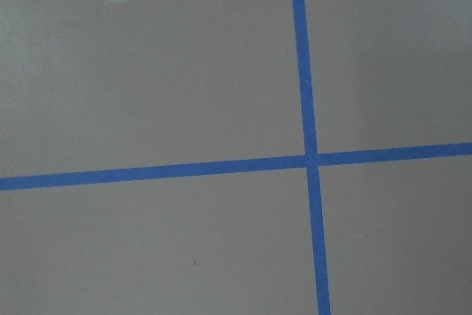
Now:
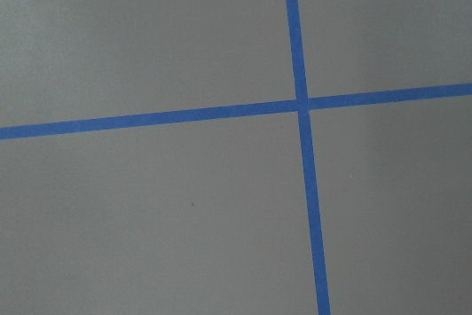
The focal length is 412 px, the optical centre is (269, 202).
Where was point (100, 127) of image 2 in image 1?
[99, 180]
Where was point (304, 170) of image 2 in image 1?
[312, 229]
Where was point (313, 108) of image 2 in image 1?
[322, 164]
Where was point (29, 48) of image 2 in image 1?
[24, 94]
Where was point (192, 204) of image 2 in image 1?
[195, 263]
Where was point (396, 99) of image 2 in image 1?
[408, 157]
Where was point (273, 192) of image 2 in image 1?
[279, 251]
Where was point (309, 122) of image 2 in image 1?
[318, 179]
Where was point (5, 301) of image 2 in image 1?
out of view
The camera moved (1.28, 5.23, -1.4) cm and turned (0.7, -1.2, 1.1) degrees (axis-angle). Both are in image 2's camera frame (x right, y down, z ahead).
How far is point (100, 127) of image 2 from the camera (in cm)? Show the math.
Match in image 1: (99, 180)
Lens distortion: small
Without the rotation = (99, 180) rotated by (-0.7, 1.2, -1.1) degrees = (109, 188)
Parallax in y = 188 - 127 = 61 px
Pixels from centre = 188 - 202 = -14 px
Depth = (focal length * move down - pixels from centre * move ahead) / parallax = (412 * 5.23 - (-14) * (-1.4)) / 61 = (2154.76 - 19.6) / 61 = 2135.16 / 61 = 35.0 cm
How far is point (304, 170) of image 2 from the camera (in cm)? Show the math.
Match in image 1: (312, 229)
Lens distortion: small
Without the rotation = (312, 229) rotated by (-0.7, 1.2, -1.1) degrees = (321, 233)
Parallax in y = 233 - 170 = 63 px
Pixels from centre = 233 - 202 = 31 px
Depth = (focal length * move down - pixels from centre * move ahead) / parallax = (412 * 5.23 - 31 * (-1.4)) / 63 = (2154.76 - (-43.4)) / 63 = 2198.16 / 63 = 34.9 cm
